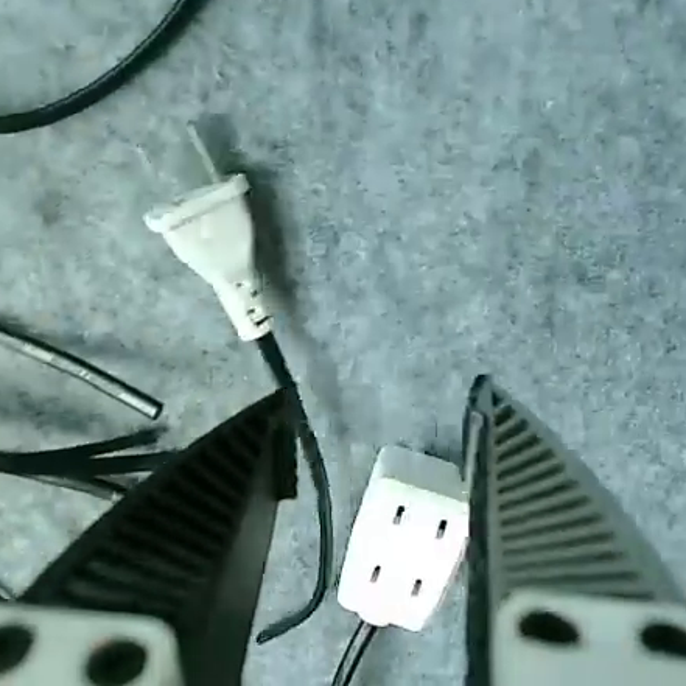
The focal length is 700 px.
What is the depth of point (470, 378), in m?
0.19
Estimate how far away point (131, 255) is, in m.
0.18
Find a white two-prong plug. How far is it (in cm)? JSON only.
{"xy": [210, 240], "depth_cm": 16.4}
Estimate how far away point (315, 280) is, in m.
0.18
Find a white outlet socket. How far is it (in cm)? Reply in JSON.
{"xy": [403, 554], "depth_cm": 19.1}
